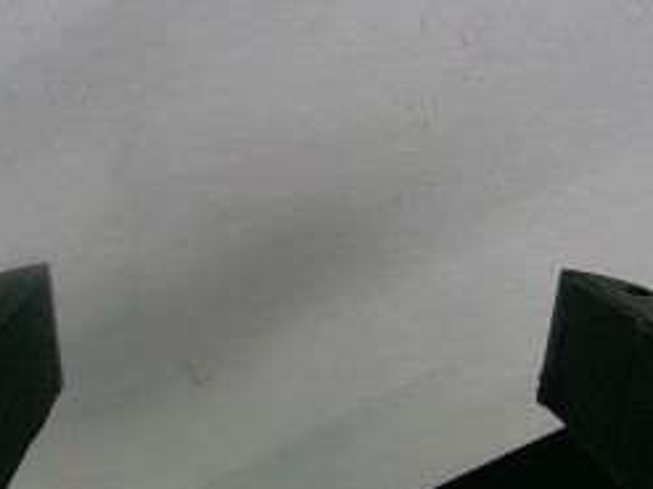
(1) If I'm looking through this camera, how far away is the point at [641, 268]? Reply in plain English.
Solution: Estimated at 16cm.
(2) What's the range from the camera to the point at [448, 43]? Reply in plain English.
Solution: I'd say 14cm.
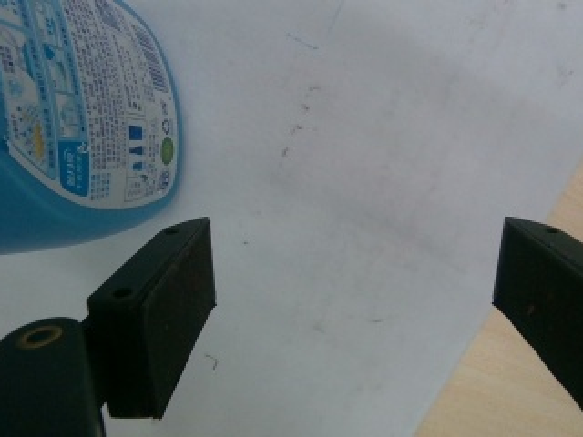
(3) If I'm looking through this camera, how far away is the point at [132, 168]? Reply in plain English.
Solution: Estimated at 13cm.
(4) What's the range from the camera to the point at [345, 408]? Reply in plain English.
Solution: I'd say 19cm.
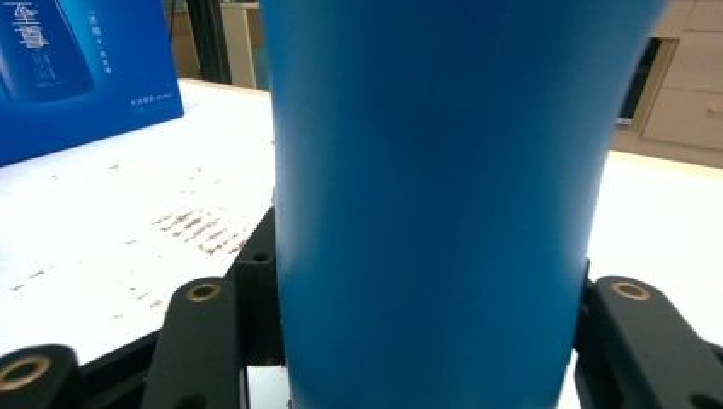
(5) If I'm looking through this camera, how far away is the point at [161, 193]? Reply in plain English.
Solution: Estimated at 27cm.
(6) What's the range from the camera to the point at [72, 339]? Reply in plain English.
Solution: I'd say 16cm.
